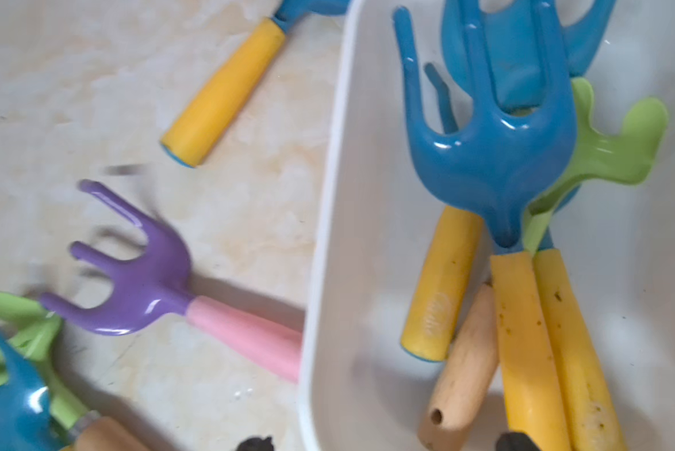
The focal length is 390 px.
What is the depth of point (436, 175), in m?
0.17
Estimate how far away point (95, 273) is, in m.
0.27
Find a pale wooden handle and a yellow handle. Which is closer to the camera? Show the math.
Pale wooden handle: pixel (470, 368), depth ≈ 17.9 cm
Yellow handle: pixel (217, 103), depth ≈ 24.4 cm
Comparison: 17.9 < 24.4
Answer: pale wooden handle
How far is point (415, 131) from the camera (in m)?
0.17
